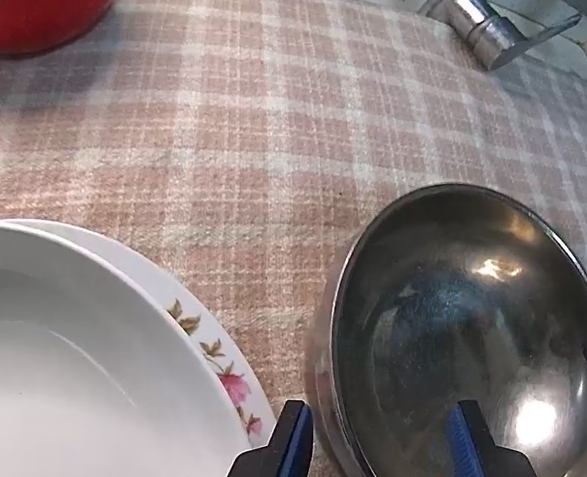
What is the depth value of point (x=324, y=81)?
[1] 10.6 in [2] 18.3 in
-> 1
Give the depth of point (x=65, y=87) relative to the camera.
[1] 2.8 in [2] 8.3 in [3] 4.8 in
-> 2
dist point (x=65, y=87) to point (x=524, y=281)?
[1] 15.2 in [2] 9.9 in
-> 2
For this image, determine the depth of point (x=419, y=180).
[1] 16.7 in [2] 27.0 in [3] 10.3 in [4] 6.3 in
-> 3
Guess how far point (x=127, y=464) is from the lens.
[1] 8.8 in [2] 3.3 in [3] 5.4 in
-> 3
